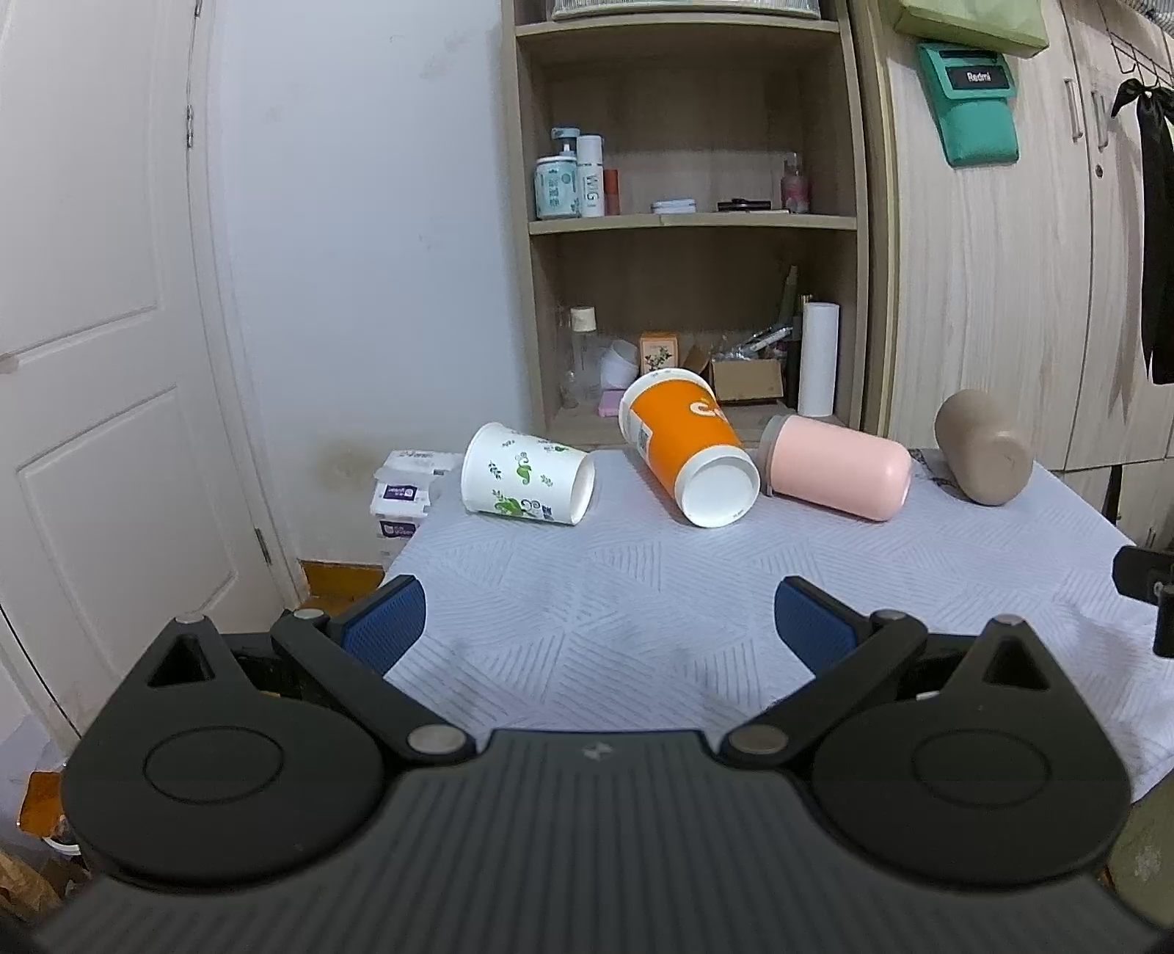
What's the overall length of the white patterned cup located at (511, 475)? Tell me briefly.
9.6cm, roughly.

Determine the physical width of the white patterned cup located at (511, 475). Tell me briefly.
Close to 5.8cm.

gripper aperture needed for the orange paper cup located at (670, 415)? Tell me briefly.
About 6.6cm, judging by the image.

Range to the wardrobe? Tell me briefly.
Somewhere near 56.3cm.

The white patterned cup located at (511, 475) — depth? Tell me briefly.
Estimated at 37.3cm.

